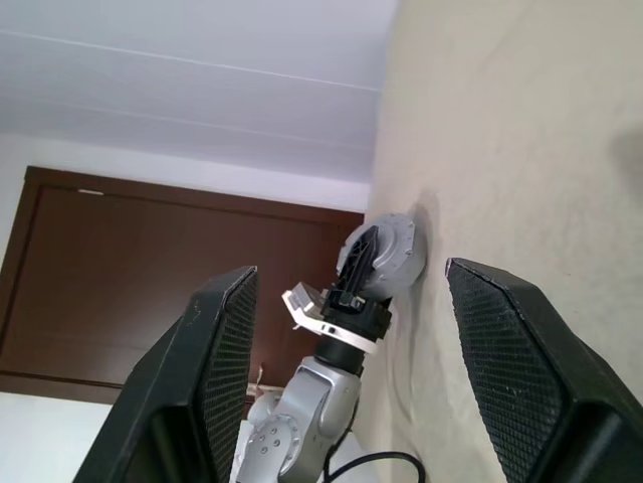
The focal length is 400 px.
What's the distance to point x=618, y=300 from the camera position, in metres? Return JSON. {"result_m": 0.153}
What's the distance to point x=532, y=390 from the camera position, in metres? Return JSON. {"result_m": 0.066}
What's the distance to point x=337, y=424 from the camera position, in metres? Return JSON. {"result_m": 0.364}
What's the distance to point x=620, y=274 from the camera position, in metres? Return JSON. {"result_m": 0.154}
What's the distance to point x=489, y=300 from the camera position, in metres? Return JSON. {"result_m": 0.082}
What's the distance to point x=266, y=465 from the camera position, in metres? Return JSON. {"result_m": 0.332}
